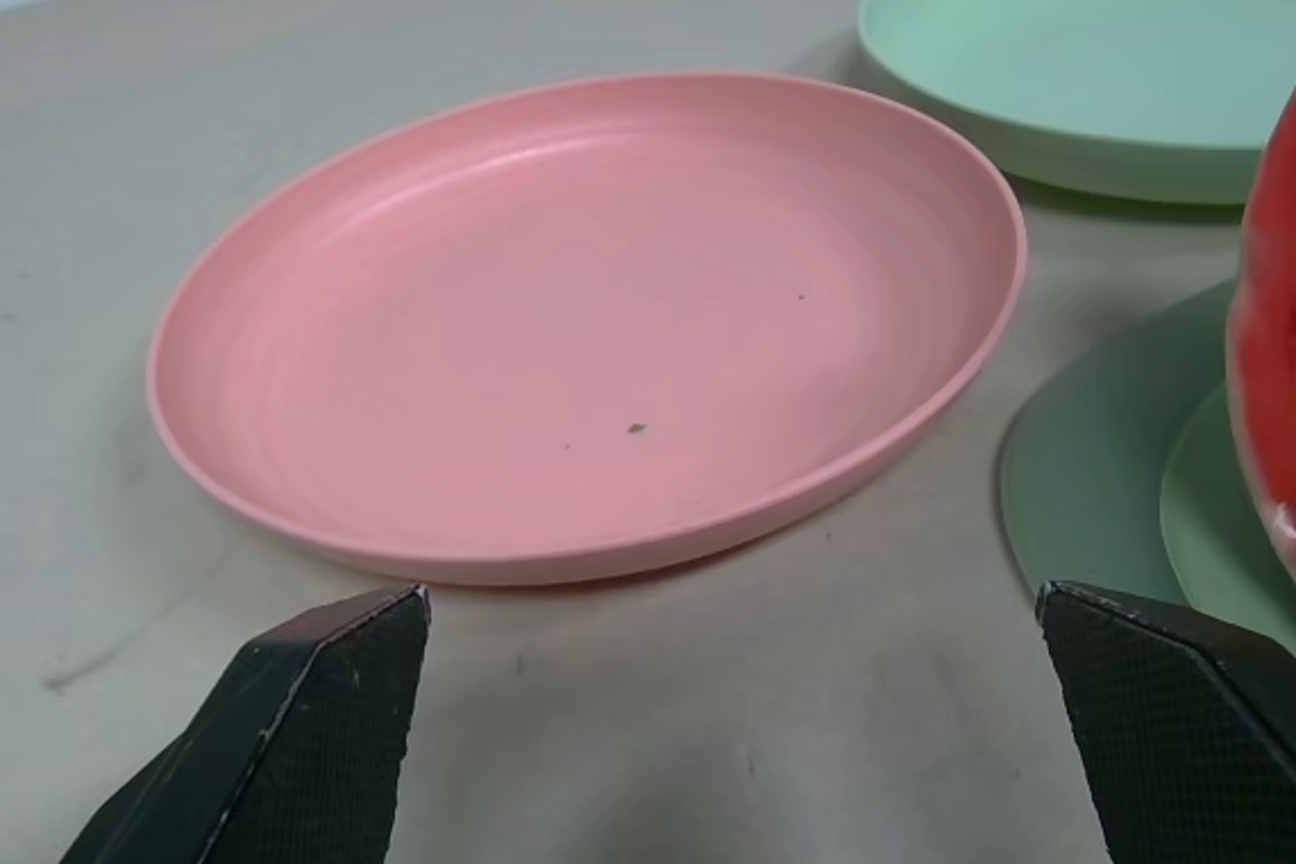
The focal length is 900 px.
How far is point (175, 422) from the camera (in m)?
0.179
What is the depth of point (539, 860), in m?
0.134
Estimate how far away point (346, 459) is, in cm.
19.5
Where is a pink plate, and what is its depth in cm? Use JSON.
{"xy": [588, 329], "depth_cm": 22.2}
